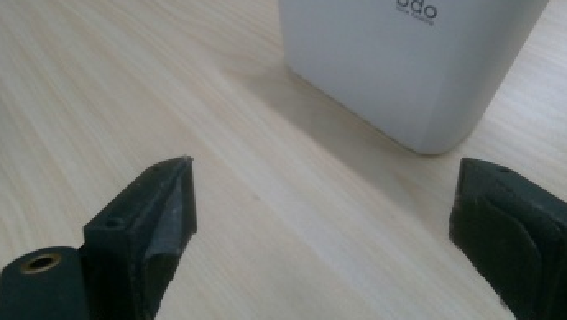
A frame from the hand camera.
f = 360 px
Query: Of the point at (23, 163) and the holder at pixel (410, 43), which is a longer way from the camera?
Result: the point at (23, 163)
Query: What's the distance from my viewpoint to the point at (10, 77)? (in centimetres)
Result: 30.2 cm
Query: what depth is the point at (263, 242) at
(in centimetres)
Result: 20.0 cm
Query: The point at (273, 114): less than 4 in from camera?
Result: no
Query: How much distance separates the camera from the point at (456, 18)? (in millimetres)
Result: 144 mm
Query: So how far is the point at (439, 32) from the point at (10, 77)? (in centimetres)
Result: 33.4 cm
